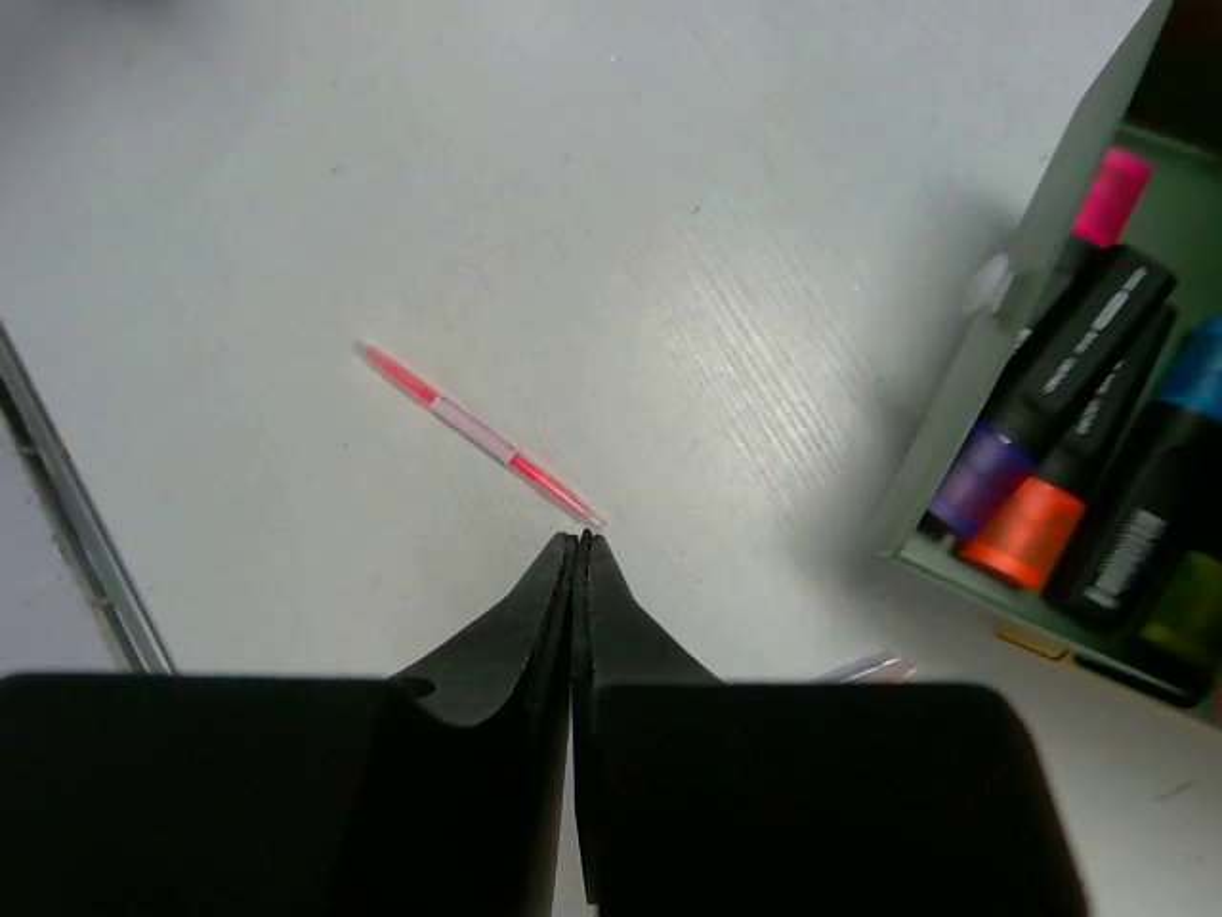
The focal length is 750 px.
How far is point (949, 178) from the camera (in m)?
0.344
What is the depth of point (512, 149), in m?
0.374
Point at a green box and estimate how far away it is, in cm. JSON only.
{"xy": [1024, 308], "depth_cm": 20.2}
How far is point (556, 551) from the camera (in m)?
0.133
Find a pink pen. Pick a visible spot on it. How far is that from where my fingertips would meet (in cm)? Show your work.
Where the fingertips would meet: at (579, 553), depth: about 14.9 cm
Pink pen: at (480, 432), depth: about 35.8 cm
Forward = object depth - fingertip depth = 35.8 - 14.9 = 20.9 cm
Right of the fingertips: about -5.7 cm
Down from the fingertips: about -3.4 cm
Straight-line distance = sqrt(forward^2 + right^2 + down^2) = sqrt(20.9^2 + (-5.7)^2 + (-3.4)^2) = 21.9 cm
